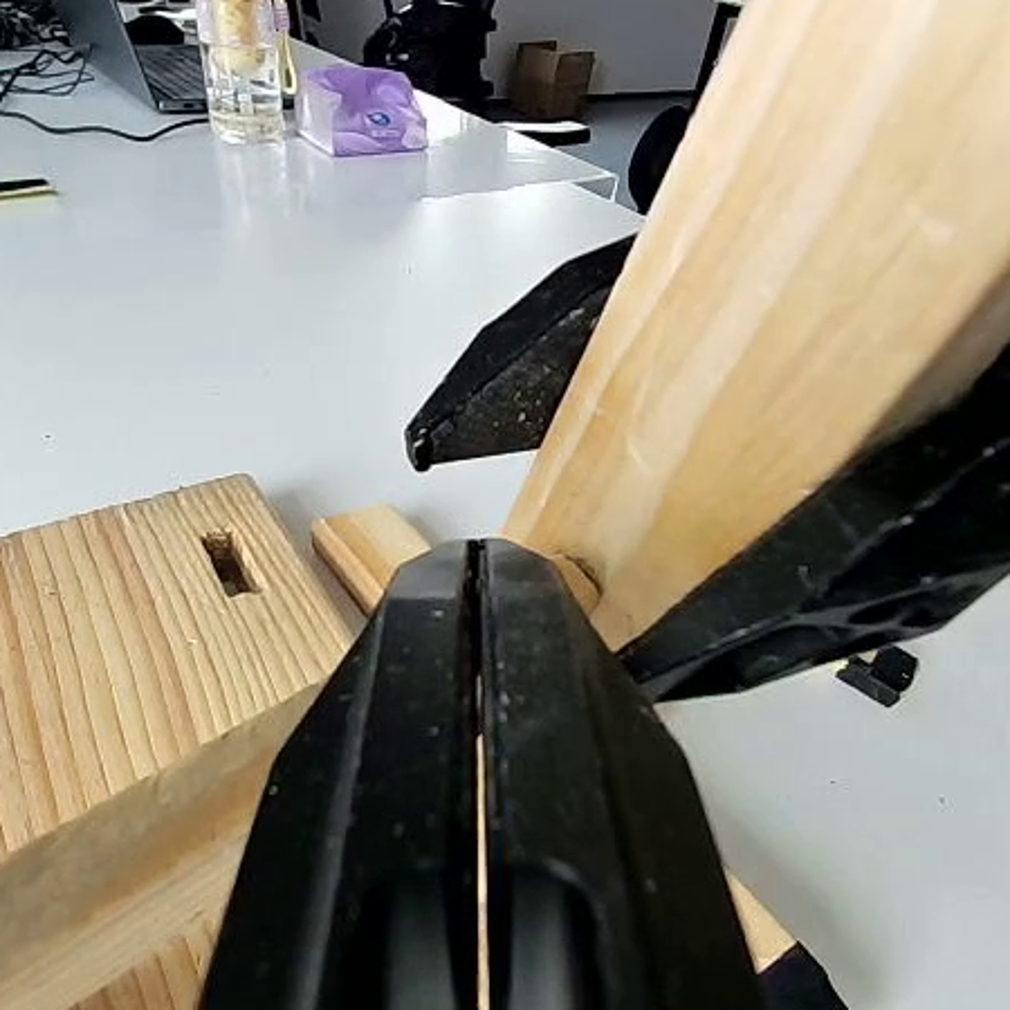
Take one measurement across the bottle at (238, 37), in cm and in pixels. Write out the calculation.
True span ~ 7.3 cm
Edge pixels: (201, 43), (281, 31)
Span in the image = sqrt((281 - 201)**2 + (43 - 31)**2) = 81 px
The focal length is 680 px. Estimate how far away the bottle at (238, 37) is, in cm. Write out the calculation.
Depth = focal length * true span / span in the image = 680 * 7.3 / 81 = 61.3 cm
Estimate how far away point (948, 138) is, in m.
0.061
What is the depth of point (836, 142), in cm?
6.8
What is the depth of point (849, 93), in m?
0.066
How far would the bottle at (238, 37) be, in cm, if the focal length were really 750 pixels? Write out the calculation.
Depth = focal length * true span / span in the image = 750 * 7.3 / 81 = 67.6 cm
